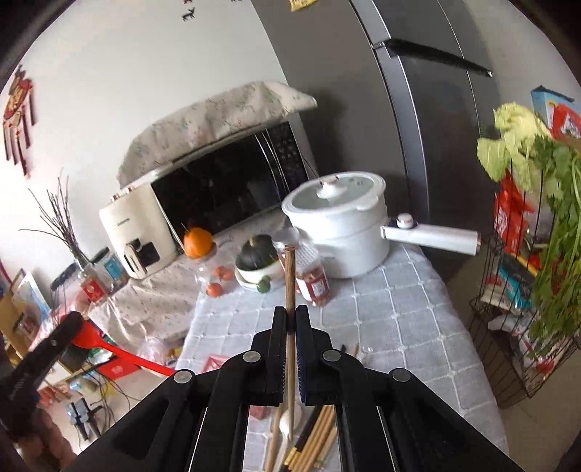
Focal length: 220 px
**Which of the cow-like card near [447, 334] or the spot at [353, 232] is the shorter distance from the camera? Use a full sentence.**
I can't answer that: there isn't a cow-like card in the photo.

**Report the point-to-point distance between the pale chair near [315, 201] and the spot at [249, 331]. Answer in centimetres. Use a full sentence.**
I can't tell, because I don't see any pale chair.

